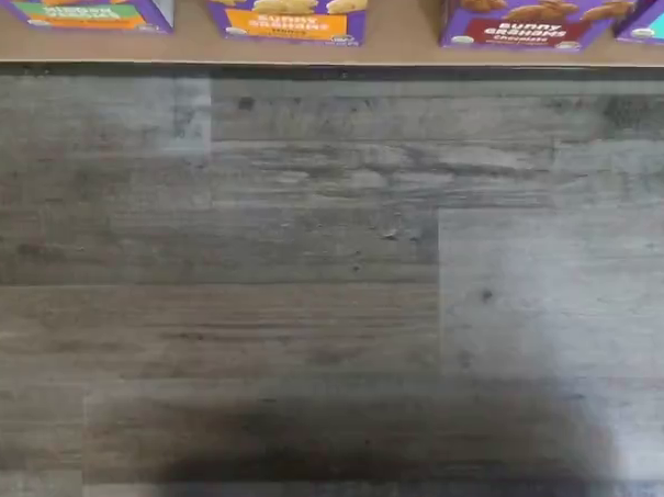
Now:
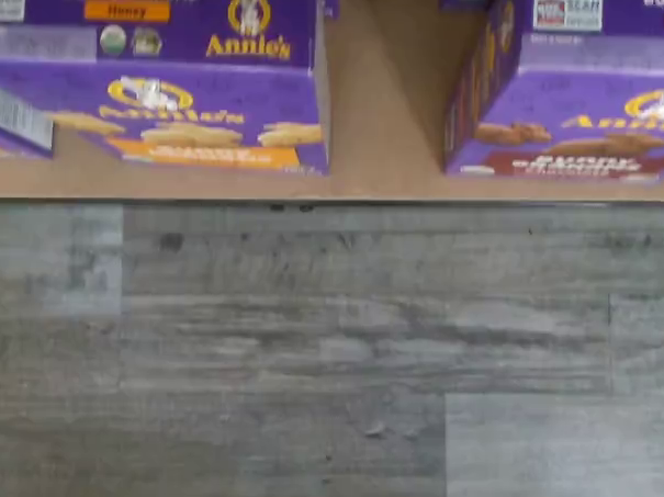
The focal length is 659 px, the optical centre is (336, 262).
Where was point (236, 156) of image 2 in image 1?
[306, 24]
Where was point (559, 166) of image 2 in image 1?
[514, 32]
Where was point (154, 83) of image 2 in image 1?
out of view
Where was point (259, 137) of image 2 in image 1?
[327, 5]
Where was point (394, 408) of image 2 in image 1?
[403, 219]
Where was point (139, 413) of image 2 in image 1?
[226, 223]
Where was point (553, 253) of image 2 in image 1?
[515, 111]
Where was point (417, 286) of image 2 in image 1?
[419, 135]
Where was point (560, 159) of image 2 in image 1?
[514, 26]
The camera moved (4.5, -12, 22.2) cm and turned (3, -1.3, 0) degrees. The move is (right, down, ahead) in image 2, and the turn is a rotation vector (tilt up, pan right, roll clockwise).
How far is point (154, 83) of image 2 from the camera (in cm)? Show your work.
Match in image 1: out of view, so can't triangulate
Depth by eye ~ 26.7 cm
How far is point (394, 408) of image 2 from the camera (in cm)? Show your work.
Match in image 1: (403, 219)
Lens distortion: small
Corrected for the turn = (403, 219) rotated by (-3, 1.3, 0) degrees = (418, 254)
Disparity in y = 254 - 408 = -154 px
Pixels from centre = 254 - 262 = -8 px
Depth = (focal length * move down - pixels from centre * move ahead) / disparity = (659 * (-12) - (-8) * 22.2) / (-154) = (-7908 - (-177.6)) / (-154) = -7730.4 / (-154) = 50.2 cm
